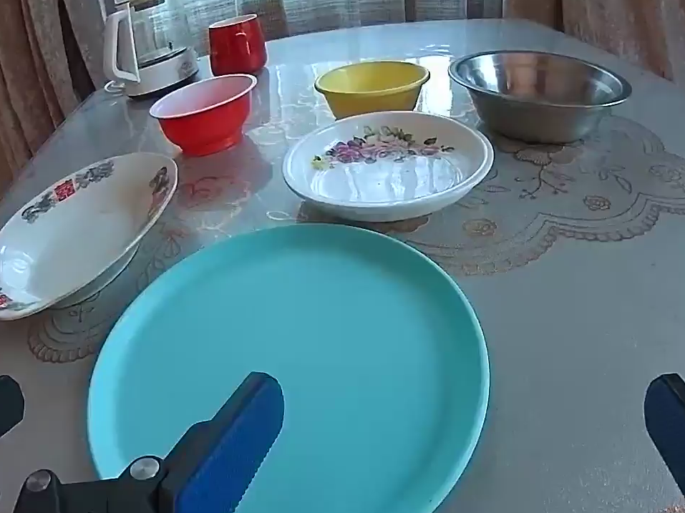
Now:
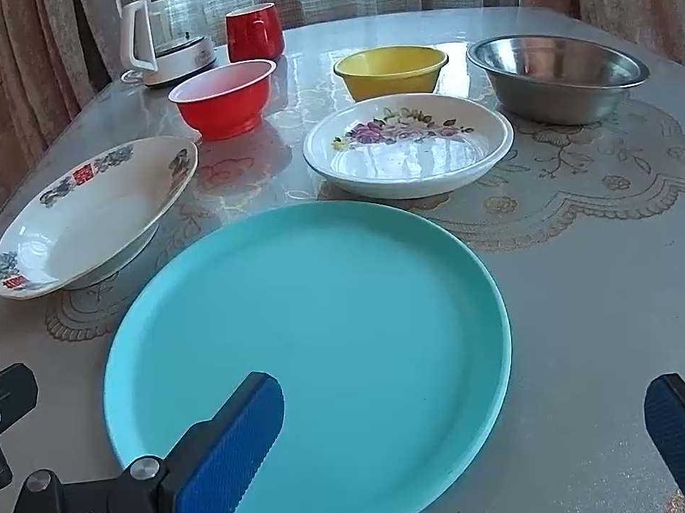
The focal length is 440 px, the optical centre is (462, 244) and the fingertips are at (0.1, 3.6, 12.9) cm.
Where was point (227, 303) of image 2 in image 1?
[207, 326]
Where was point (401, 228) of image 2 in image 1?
[380, 252]
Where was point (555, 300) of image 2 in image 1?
[534, 325]
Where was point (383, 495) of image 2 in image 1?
out of view
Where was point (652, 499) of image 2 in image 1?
out of view
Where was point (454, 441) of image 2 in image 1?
[435, 468]
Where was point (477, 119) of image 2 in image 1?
[457, 138]
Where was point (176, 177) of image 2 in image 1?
[156, 195]
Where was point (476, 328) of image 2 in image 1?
[455, 355]
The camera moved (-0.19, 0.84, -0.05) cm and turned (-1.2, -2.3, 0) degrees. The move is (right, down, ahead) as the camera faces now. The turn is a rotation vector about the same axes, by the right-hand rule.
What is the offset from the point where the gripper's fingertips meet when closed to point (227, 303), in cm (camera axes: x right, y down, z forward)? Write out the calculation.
Match in image 1: (207, 326)
Lens distortion: too large to triangulate
Depth ≈ 21.4 cm
Right of the camera ≈ -12.8 cm
Down from the camera ≈ 3.2 cm
From the fingertips = (right, down, depth) - fingertips = (-12.8, 3.2, 21.4) - (0.1, 3.6, 12.9) = (-12.9, -0.4, 8.5) cm
Between the fingers? no
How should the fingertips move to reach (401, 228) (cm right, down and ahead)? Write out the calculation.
Match in image 1: (380, 252)
Lens distortion: small
Without the rotation = (380, 252) rotated by (1.2, 2.3, 0) degrees = (398, 243)
Parallax in y = 243 - 228 = 15 px
Pixels from centre = 243 - 244 = -1 px
Depth = (focal length × move down - pixels from centre × move ahead) / parallax = (440 × 0.84 - (-1) × (-0.05)) / 15 = (369.6 - 0.05) / 15 = 369.55 / 15 = 24.6 cm
Right of the camera = (x - centre x) × depth / focal length = (401 - 462) × 24.6 / 440 = -3.4 cm
Down from the camera = (y - centre y) × depth / focal length = (228 - 244) × 24.6 / 440 = -0.9 cm
From the fingertips = (right, down, depth) - fingertips = (-3.4, -0.9, 24.6) - (0.1, 3.6, 12.9) = (-3.5, -4.5, 11.7) cm
Between the fingers? no
